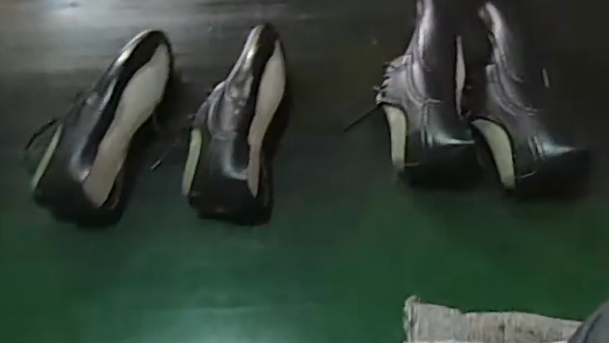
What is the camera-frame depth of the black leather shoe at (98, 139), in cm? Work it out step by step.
Edges: (147, 30), (78, 224)
Real span across the line of sight ≈ 26.2 cm
Apparent span = √((147 − 78)² + (224 − 30)²) = 206 px
Focal length ≈ 540 px
Distance from the camera = focal length × real span / apparent span = 540 × 26.2 / 206 = 68.7 cm
